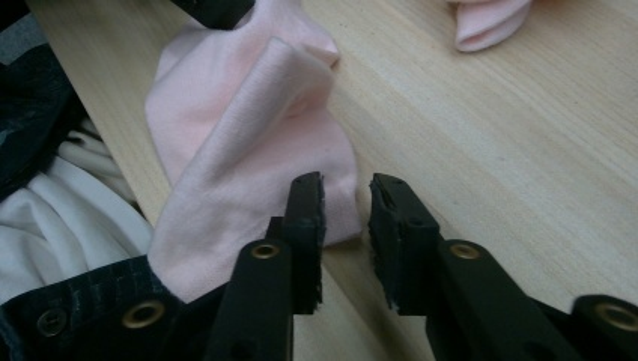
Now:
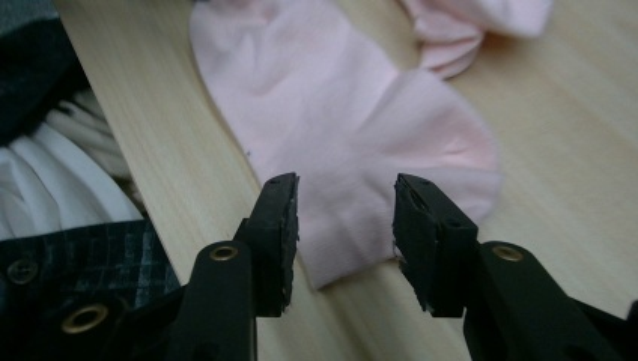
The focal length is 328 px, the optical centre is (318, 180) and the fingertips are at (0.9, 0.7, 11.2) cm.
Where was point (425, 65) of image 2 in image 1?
[464, 33]
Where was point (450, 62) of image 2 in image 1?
[497, 24]
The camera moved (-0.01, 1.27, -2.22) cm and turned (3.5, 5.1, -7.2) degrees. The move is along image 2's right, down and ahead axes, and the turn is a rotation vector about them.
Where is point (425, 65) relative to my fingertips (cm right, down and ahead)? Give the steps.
Same point in image 1: (464, 33)
Lens distortion: small
With the camera's turn undone = (464, 33) rotated by (-3.5, -5.1, 7.2) degrees = (442, 78)
Shift in x = 442 - 425 = 17 px
Pixels from centre = 442 - 318 = 124 px
Depth = (focal length * move right - pixels from centre * move ahead) / shift = (328 * (-0.01) - 124 * (-2.22)) / 17 = (-3.28 - (-275.28)) / 17 = 272 / 17 = 16.0 cm
Right of the camera = (x - centre x) * depth / focal length = (425 - 318) * 16.0 / 328 = 5.2 cm
Down from the camera = (y - centre y) * depth / focal length = (65 - 180) * 16.0 / 328 = -5.6 cm
Offset = (right, down, depth) - fingertips = (5.2, -5.6, 16.0) - (0.9, 0.7, 11.2) = (4.3, -6.3, 4.8) cm
Between the fingers? no
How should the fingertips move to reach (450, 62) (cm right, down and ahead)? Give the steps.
Same point in image 1: (497, 24)
Lens distortion: small
With the camera's turn undone = (497, 24) rotated by (-3.5, -5.1, 7.2) degrees = (473, 74)
Shift in x = 473 - 450 = 23 px
Pixels from centre = 473 - 318 = 155 px
Depth = (focal length * move right - pixels from centre * move ahead) / shift = (328 * (-0.01) - 155 * (-2.22)) / 23 = (-3.28 - (-344.1)) / 23 = 340.82 / 23 = 14.8 cm
Right of the camera = (x - centre x) * depth / focal length = (450 - 318) * 14.8 / 328 = 6.0 cm
Down from the camera = (y - centre y) * depth / focal length = (62 - 180) * 14.8 / 328 = -5.3 cm
Offset = (right, down, depth) - fingertips = (6.0, -5.3, 14.8) - (0.9, 0.7, 11.2) = (5.1, -6.0, 3.6) cm
Between the fingers? no
